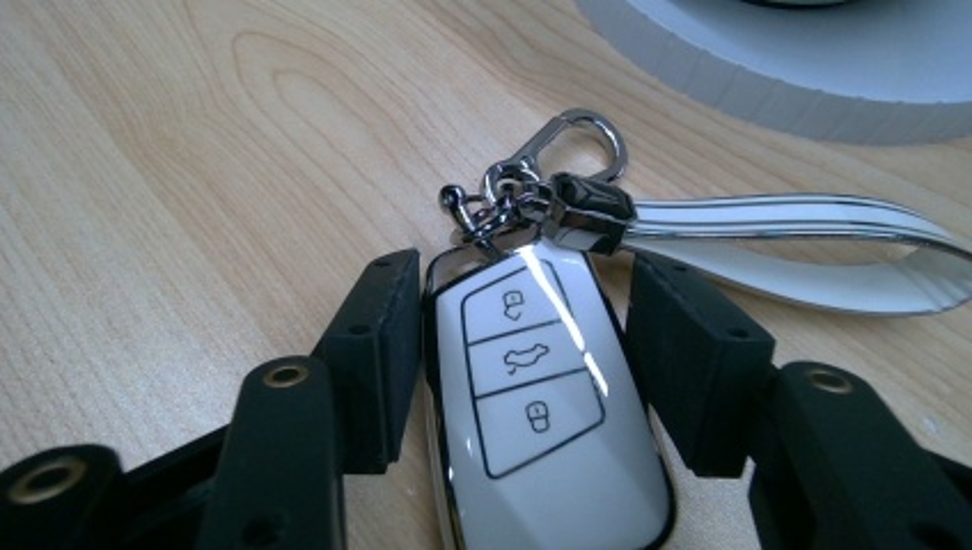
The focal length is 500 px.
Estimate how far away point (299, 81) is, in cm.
14.2
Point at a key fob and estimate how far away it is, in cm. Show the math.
Location: (551, 480)
Edge pixels: (429, 412), (633, 388)
Size in the image = sqrt((633 - 429)**2 + (412 - 388)**2) = 205 px
Actual size ~ 3.4 cm
Depth = focal length * actual size / size in the image = 500 * 3.4 / 205 = 8.3 cm
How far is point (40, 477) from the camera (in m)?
0.053
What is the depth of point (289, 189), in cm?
12.6
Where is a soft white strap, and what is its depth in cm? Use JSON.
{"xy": [913, 285], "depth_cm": 9.8}
